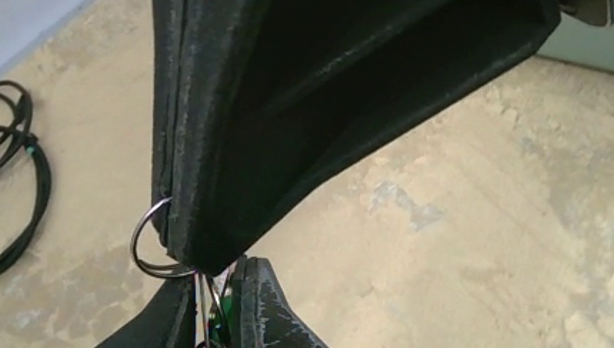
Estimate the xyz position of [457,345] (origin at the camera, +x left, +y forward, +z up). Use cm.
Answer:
(-9.7, 40.7, -11.2)

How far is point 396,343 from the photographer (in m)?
0.411

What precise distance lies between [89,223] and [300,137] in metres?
0.422

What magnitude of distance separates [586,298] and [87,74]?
48.9 cm

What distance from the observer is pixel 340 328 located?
420mm

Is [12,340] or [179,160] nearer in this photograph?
[179,160]

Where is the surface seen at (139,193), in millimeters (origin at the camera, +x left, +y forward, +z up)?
(142, 507, -16)

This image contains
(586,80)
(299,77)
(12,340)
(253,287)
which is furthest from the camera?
(586,80)

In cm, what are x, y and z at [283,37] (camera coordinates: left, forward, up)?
(0.4, 9.4, 2.1)

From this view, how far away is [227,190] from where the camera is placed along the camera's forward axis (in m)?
0.106

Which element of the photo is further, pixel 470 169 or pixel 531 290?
pixel 470 169

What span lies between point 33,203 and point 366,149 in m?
0.463

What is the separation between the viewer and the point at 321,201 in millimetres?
489

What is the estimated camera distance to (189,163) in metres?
0.100

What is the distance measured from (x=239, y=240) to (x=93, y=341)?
352 millimetres

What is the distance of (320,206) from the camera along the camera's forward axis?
0.487 m

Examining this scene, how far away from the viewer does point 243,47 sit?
0.085 m

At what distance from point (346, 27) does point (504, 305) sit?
36.6 centimetres

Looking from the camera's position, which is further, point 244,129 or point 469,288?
point 469,288

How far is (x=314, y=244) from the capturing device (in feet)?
1.523

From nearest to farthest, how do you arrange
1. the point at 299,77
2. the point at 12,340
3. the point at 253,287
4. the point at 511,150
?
1. the point at 299,77
2. the point at 253,287
3. the point at 12,340
4. the point at 511,150

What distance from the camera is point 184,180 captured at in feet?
0.338

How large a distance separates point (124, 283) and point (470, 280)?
0.250m
